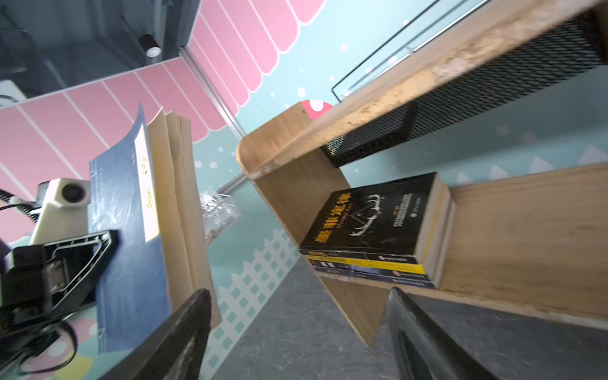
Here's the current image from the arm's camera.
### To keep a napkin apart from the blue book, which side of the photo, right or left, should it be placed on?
right

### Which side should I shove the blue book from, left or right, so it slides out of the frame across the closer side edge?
right

